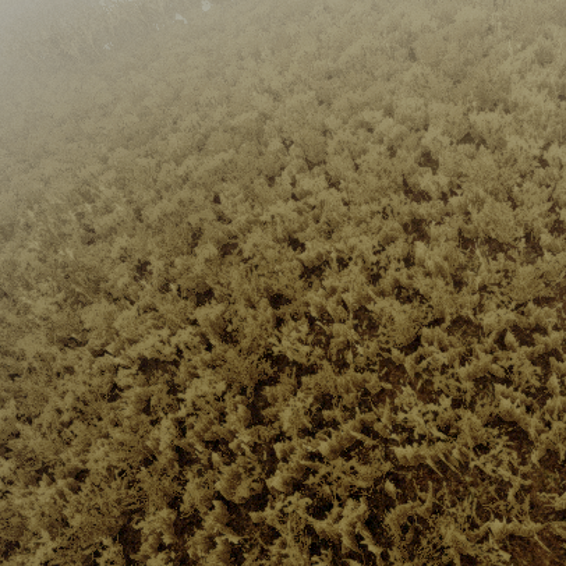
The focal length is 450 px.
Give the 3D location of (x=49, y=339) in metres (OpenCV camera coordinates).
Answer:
(-3.96, 0.93, 7.81)

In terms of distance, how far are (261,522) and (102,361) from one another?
11.5 ft

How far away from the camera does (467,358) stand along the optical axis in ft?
16.7

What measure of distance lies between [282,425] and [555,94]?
6.43 m

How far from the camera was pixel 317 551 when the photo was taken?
456 centimetres

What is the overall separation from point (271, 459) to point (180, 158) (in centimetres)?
739

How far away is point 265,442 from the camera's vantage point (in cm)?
545

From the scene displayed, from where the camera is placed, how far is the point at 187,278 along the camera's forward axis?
700cm

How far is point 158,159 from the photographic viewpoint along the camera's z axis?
1046cm

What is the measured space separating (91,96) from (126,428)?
13978 mm

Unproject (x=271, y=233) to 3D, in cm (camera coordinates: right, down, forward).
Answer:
(-18, -80, 704)

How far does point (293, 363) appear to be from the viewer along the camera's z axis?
19.6ft

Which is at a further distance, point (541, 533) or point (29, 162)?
point (29, 162)

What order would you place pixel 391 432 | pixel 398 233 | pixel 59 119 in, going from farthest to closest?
pixel 59 119 → pixel 398 233 → pixel 391 432

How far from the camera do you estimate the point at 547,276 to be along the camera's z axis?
523 cm

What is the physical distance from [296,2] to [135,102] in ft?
20.0

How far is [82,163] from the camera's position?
12110 millimetres

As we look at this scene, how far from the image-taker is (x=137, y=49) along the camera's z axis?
58.1ft

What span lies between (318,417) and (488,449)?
1.83 metres

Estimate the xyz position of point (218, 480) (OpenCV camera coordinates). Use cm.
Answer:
(-74, 226, 541)

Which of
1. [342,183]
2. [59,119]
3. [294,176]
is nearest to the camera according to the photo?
[342,183]

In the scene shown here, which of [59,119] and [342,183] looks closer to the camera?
[342,183]

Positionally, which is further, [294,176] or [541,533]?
[294,176]
